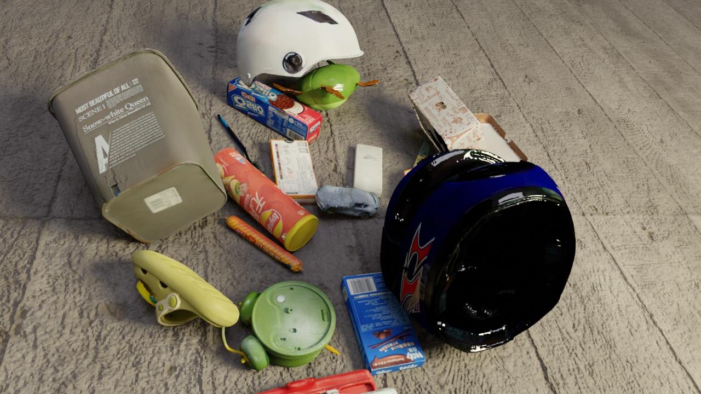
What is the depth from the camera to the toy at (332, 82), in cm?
106.9
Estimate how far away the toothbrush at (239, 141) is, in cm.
98.4
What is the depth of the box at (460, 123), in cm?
107.3
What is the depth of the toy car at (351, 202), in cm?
90.0
